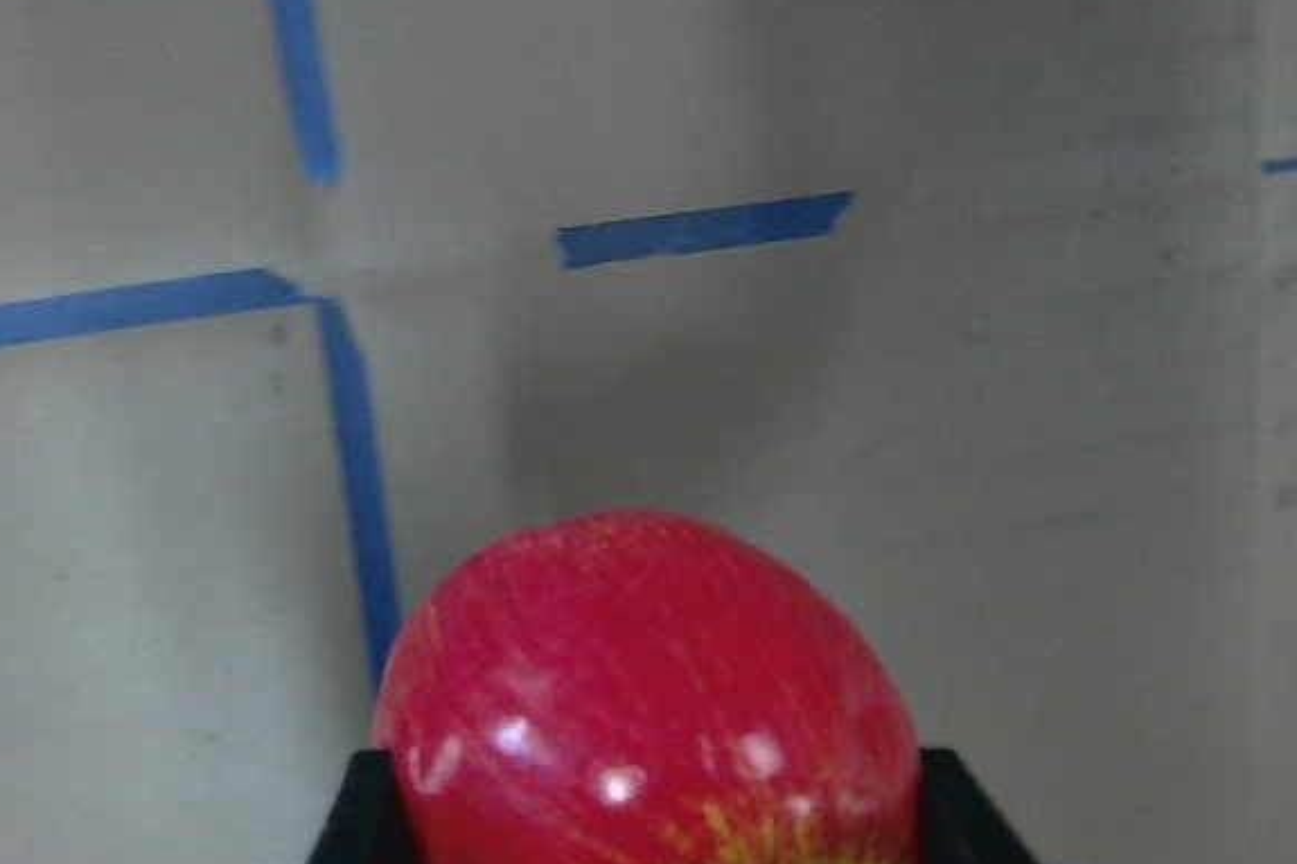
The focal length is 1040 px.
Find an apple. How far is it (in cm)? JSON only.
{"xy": [648, 743], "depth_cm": 12.7}
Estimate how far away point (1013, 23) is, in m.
0.26
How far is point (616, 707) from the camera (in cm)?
12.9
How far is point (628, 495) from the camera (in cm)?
26.9
